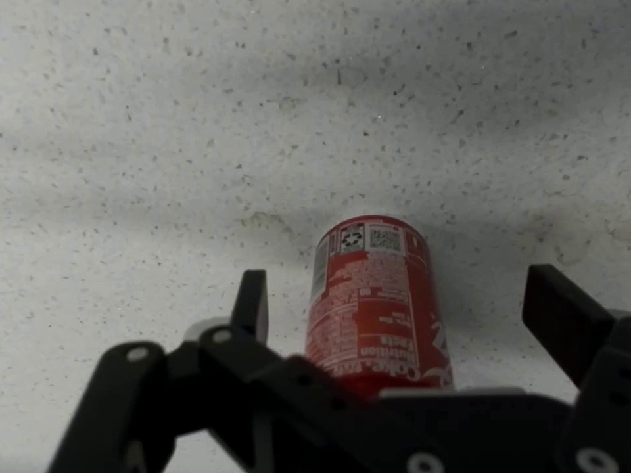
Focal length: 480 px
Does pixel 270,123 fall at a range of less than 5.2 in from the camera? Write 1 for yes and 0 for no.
0

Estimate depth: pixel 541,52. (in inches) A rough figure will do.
Close to 7 in.

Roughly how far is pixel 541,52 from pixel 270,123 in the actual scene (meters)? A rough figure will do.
roughly 0.11 m

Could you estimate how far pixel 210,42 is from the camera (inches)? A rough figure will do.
Around 7 in.

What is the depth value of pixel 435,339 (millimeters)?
Looks like 179 mm.

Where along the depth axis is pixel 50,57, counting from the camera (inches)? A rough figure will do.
Estimated at 8 in.

